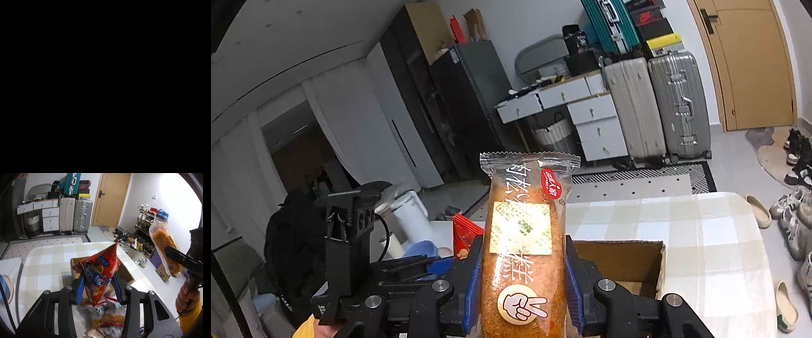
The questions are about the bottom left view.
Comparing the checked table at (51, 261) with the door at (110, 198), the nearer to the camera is the checked table.
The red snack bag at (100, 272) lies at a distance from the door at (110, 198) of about 2.84 metres.
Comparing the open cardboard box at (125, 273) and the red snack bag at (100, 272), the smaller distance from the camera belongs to the red snack bag.
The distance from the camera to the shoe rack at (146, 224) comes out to 1.76 metres.
